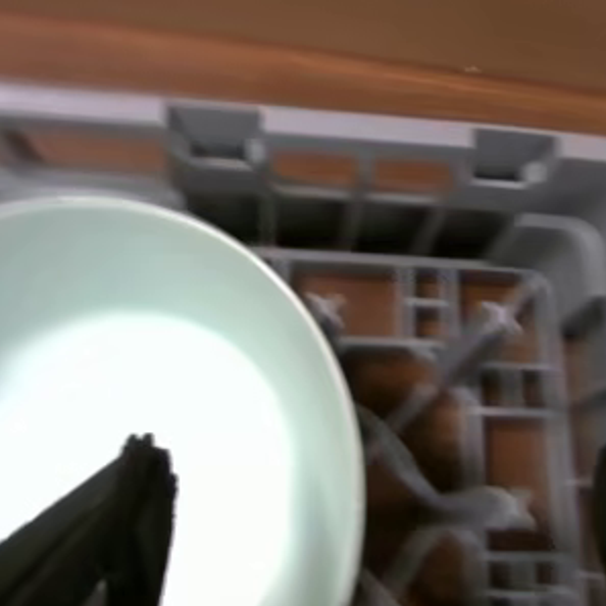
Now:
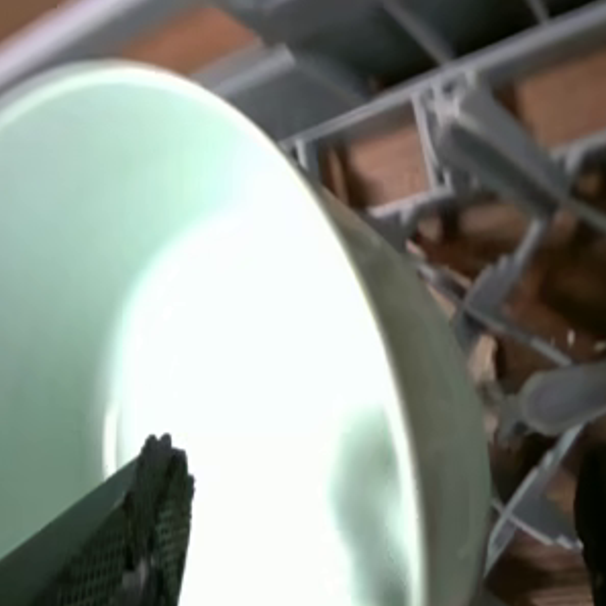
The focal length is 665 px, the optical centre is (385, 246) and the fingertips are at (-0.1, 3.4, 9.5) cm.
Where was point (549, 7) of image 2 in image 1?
[355, 245]
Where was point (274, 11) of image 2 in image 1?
[199, 171]
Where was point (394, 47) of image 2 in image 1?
[232, 218]
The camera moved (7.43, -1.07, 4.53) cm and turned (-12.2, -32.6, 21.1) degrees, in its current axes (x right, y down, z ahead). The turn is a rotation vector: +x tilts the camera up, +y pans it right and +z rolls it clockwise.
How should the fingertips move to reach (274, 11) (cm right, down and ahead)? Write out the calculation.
Match in image 1: (199, 171)
Lens distortion: small
Corrected for the turn = (199, 171) rotated by (12.2, 32.6, -21.1) degrees = (537, 26)
Parallax in x = 537 − 274 = 263 px
Pixels from centre = 537 − 385 = 152 px
Depth = (focal length × move right − pixels from centre × move ahead) / parallax = (665 × 7.43 − 152 × 4.53) / 263 = (4940.95 − 688.56) / 263 = 4252.39 / 263 = 16.2 cm
Right of the camera = (x − centre x) × depth / focal length = (274 − 385) × 16.2 / 665 = -2.7 cm
Down from the camera = (y − centre y) × depth / focal length = (11 − 246) × 16.2 / 665 = -5.7 cm
From the fingertips = (right, down, depth) − fingertips = (-2.7, -5.7, 16.2) − (-0.1, 3.4, 9.5) = (-2.6, -9.1, 6.7) cm
Between the fingers? no
